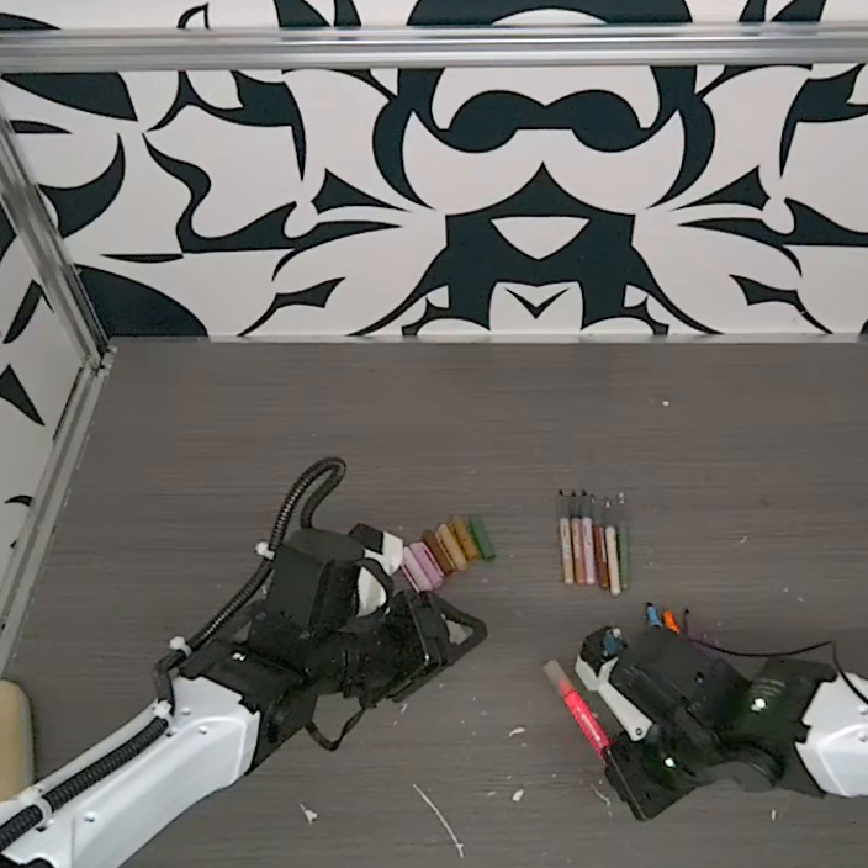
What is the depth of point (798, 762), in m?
0.590
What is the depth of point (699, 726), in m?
0.654
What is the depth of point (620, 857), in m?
0.827
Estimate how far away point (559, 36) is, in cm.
94.6
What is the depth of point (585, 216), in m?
1.139
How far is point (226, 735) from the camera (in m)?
0.575
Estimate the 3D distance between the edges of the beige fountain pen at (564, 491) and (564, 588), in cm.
11.7
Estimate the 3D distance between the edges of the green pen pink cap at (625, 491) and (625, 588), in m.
0.116
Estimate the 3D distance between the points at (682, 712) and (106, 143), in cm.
85.1
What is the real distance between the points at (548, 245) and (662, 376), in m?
0.245
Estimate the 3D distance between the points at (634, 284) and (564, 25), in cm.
36.2
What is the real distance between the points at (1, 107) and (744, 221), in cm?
85.7
